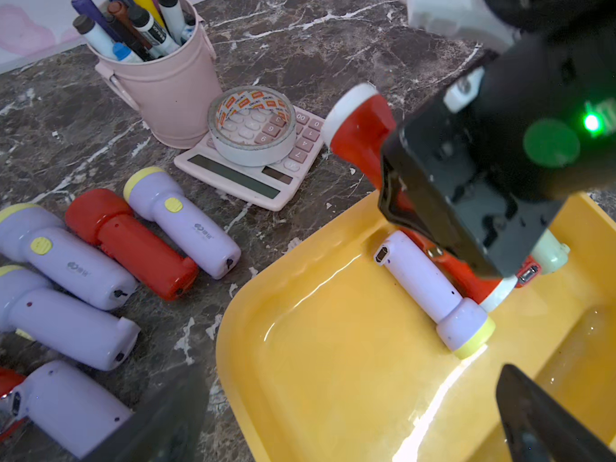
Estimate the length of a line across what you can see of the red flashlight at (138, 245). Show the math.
Actual size ≈ 12.5 cm
Endpoints: (75, 199), (191, 285)
Apparent size = √((191 − 75)² + (285 − 199)²) = 144 px
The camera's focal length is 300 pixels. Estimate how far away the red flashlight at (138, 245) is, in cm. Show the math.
Distance = focal length × actual size ÷ apparent size = 300 × 12.5 ÷ 144 = 26.0 cm
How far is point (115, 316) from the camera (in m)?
0.261
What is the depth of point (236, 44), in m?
0.424
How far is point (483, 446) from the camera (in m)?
0.266
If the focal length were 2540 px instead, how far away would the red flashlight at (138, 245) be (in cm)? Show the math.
Distance = focal length × actual size ÷ apparent size = 2540 × 12.5 ÷ 144 = 220.5 cm
